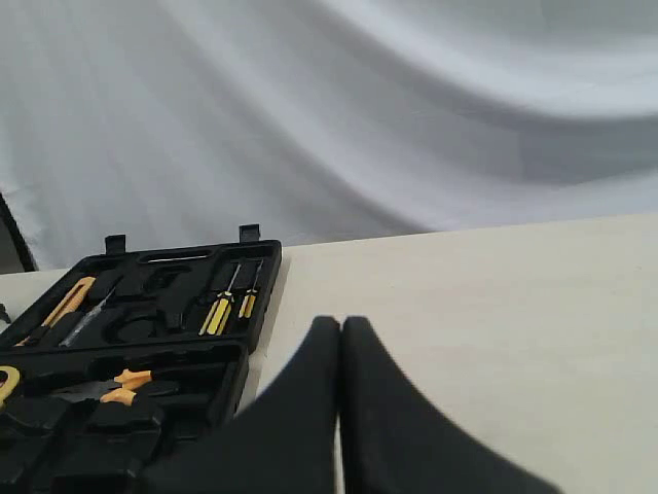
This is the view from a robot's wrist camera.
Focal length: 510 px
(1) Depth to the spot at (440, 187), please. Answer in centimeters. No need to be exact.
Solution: 108
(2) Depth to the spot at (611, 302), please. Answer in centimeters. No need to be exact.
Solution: 50
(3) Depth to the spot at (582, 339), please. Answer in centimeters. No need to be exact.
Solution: 45
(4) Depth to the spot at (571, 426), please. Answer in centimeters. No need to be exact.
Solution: 37
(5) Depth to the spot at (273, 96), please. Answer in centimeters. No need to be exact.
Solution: 104
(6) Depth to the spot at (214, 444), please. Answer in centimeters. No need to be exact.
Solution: 6
